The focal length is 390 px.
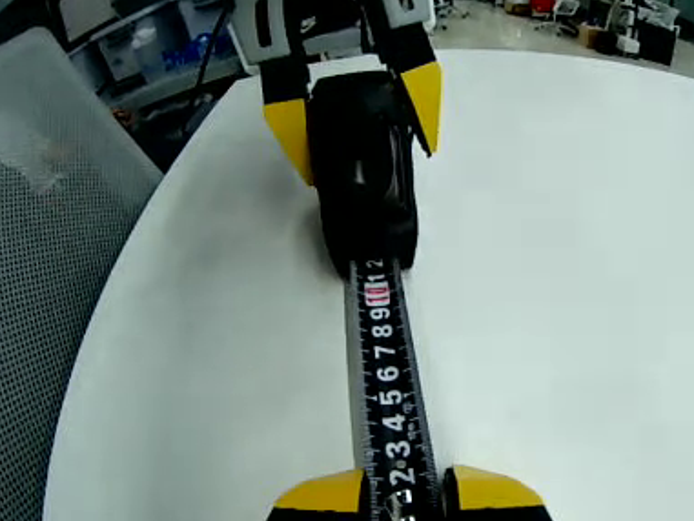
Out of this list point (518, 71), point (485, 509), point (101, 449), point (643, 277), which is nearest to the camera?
point (485, 509)

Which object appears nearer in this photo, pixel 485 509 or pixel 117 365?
pixel 485 509

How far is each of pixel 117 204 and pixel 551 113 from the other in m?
0.40

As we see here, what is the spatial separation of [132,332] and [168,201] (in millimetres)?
129

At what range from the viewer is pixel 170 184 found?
0.31m

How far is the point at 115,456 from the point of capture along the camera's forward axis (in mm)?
137

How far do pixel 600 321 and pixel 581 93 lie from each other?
0.34 meters

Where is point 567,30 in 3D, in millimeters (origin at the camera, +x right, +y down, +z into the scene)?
(2502, -2897, 3485)

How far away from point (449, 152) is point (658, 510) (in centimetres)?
25.8

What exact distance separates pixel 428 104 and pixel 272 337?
133mm

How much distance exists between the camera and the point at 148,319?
0.637 feet

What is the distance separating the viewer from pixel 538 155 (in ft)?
0.84

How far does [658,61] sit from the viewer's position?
2.94 metres

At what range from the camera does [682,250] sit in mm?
169

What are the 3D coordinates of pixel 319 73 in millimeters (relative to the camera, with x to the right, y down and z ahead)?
(-44, -252, 478)

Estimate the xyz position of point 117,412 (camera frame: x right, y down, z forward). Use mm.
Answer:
(-116, 70, 154)

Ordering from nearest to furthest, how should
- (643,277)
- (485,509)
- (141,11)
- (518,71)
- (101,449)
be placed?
(485,509) → (101,449) → (643,277) → (518,71) → (141,11)

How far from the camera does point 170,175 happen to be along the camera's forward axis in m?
0.32

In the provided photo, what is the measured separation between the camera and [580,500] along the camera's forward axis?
9.6cm

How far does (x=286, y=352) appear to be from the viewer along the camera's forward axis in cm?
16.5

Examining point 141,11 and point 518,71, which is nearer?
point 518,71

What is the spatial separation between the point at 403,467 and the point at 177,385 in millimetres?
111
